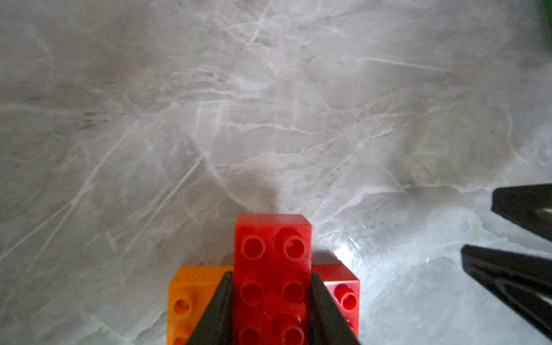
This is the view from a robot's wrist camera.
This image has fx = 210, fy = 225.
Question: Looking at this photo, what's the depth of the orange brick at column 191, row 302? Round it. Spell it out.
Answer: Ten centimetres.

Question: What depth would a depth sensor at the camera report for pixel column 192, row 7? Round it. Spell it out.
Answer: Twelve centimetres.

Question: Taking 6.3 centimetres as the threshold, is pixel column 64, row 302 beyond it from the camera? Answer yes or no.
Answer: Yes.

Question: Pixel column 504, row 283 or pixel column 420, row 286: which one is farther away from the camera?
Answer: Pixel column 420, row 286.

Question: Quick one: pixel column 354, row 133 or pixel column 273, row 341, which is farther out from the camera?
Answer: Pixel column 354, row 133.

